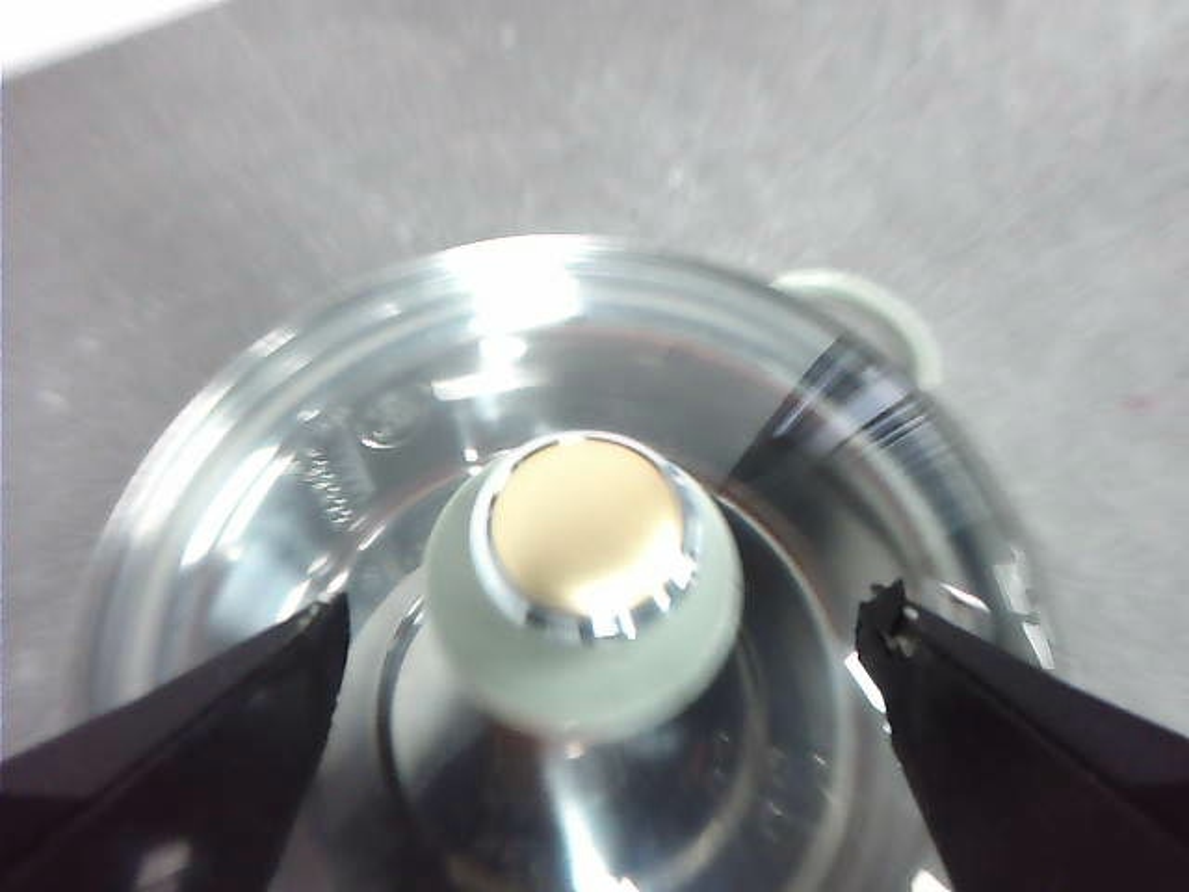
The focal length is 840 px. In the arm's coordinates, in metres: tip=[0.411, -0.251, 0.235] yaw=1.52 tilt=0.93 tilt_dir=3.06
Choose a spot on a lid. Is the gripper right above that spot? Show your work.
Lid: pixel (300, 484)
Where the gripper would land: (600, 711)
Gap right in the picture ≈ -0.089 m
Gap up in the picture ≈ 0.081 m
Picture right, in the arm's axes = (cos(yaw), sin(yaw)) = (cos(1.52), sin(1.52)) = (0.051, 0.999)
Picture up, in the arm's axes = (-sin(yaw), cos(yaw)) = (-0.999, 0.051)
Move = gap right * picture right + gap up * picture up = -0.089 * (0.051, 0.999) + 0.081 * (-0.999, 0.051) = (-0.085, -0.085) m
Goal = tip + move = (0.411, -0.251) + (-0.085, -0.085) = (0.326, -0.336) m
Length of the move = sqrt((-0.085)^2 + (-0.085)^2) = 0.120 m
Lined up (within 0.02 m)? 0.120 >= 0.02, so no
